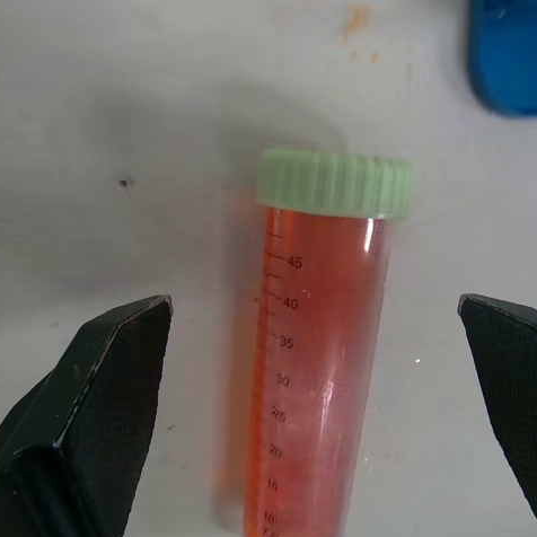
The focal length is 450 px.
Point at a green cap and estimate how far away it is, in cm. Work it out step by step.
Pixel: (306, 181)
Opposite edges: (260, 177), (410, 190)
Span in the image = √((410 − 260)² + (190 − 177)²) = 151 px
Actual span ≈ 3.6 cm
Distance from the camera = focal length × actual span / span in the image = 450 × 3.6 / 151 = 10.7 cm
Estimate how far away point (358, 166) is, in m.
0.097
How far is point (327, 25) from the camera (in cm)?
11.3
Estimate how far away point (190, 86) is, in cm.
10.8
